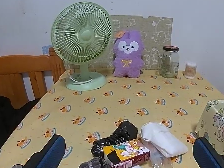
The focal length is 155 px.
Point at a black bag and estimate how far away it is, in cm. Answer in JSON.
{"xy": [119, 133], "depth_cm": 30.4}
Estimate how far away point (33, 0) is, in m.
0.59
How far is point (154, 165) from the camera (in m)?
0.25
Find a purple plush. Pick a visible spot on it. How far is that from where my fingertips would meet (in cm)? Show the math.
Where the fingertips would meet: at (128, 132), depth: about 13.1 cm
Purple plush: at (128, 56), depth: about 66.1 cm
Ahead = object depth - fingertip depth = 66.1 - 13.1 = 53.0 cm
Right of the fingertips: about -0.1 cm
Down from the fingertips: about -18.7 cm
Total distance = sqrt(ahead^2 + right^2 + down^2) = sqrt(53.0^2 + (-0.1)^2 + (-18.7)^2) = 56.2 cm
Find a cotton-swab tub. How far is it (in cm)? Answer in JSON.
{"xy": [190, 70], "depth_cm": 68.1}
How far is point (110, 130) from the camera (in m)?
0.37
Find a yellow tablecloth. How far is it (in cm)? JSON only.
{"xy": [127, 102], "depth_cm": 49.6}
